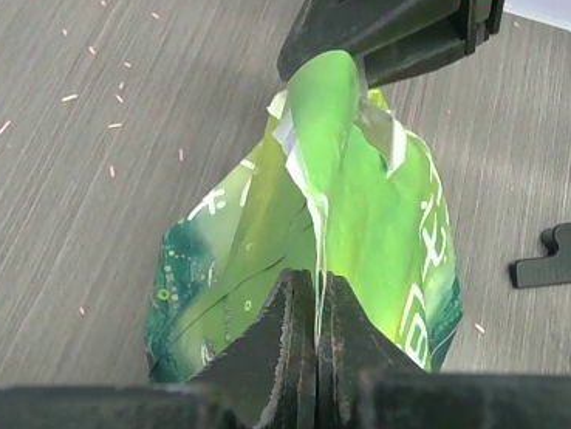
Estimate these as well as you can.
Operator: The point at (x=514, y=299) or the point at (x=299, y=58): which one is nearer the camera? Use a full sentence.
Robot: When the point at (x=514, y=299) and the point at (x=299, y=58) are compared by distance to the camera, the closer is the point at (x=299, y=58).
Operator: The point at (x=412, y=209) vs the point at (x=169, y=130): is the first one nearer the camera? Reply YES or NO.
Robot: YES
Operator: Please tell me the depth of the point at (x=461, y=281) as seen from the camera. Use a full sentence.
Robot: Measured from the camera, the point at (x=461, y=281) is 43.7 centimetres away.
Operator: Determine the distance from the point at (x=514, y=299) to the point at (x=13, y=151). Use a full sentence.
Robot: In the real scene, the point at (x=514, y=299) and the point at (x=13, y=151) are separated by 38.8 centimetres, point to point.
Operator: What's the spatial distance between the point at (x=461, y=281) and the point at (x=412, y=209)? Use a full sentence.
Robot: The distance of the point at (x=461, y=281) from the point at (x=412, y=209) is about 24.7 centimetres.
Operator: From the camera's point of view, is the point at (x=560, y=126) more than 27 centimetres away? Reply YES or NO.
Robot: YES
